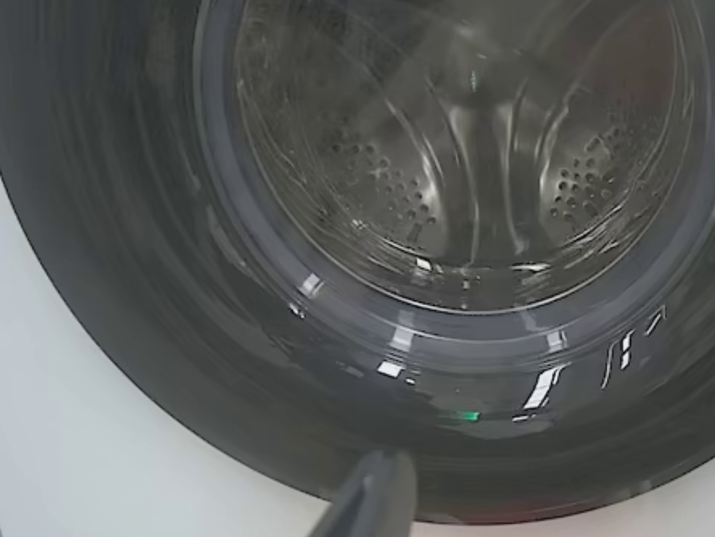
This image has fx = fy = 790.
Operator: Give the depth of the spot at pixel (x=654, y=499) relative to the camera. Round it.
Robot: About 50 cm.
Operator: I want to know how far the spot at pixel (x=237, y=328) is from the camera. Round it.
Robot: About 46 cm.
Operator: I want to know how far the spot at pixel (x=206, y=381) is from the camera. Round it.
Robot: About 47 cm.
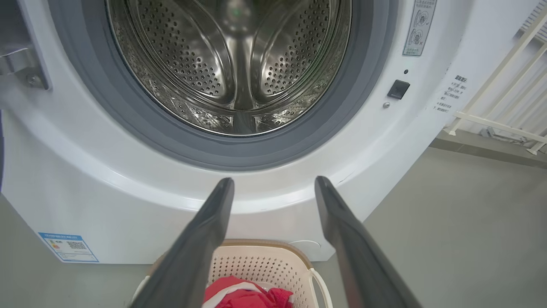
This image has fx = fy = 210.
Operator: Give the depth of the spot at pixel (x=404, y=262) relative to the camera. Round it.
Robot: About 57 cm.
Operator: I want to know how far the spot at pixel (x=438, y=266) is from the camera. Round it.
Robot: About 58 cm.
Operator: I want to know how far the spot at pixel (x=110, y=114) is from the camera. Round it.
Robot: About 21 cm.
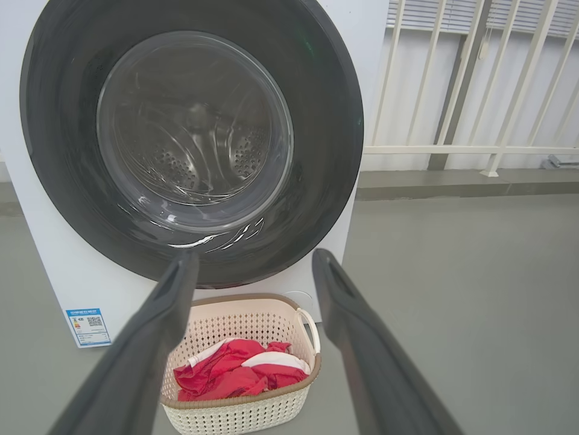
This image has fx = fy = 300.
Operator: Give the depth of the spot at pixel (x=239, y=266) relative to the camera. Round it.
Robot: About 51 cm.
Operator: I want to know how far the spot at pixel (x=12, y=326) is from the camera. Round it.
Robot: About 60 cm.
Operator: I want to know how far the spot at pixel (x=500, y=148) is from the camera. Round it.
Robot: About 160 cm.
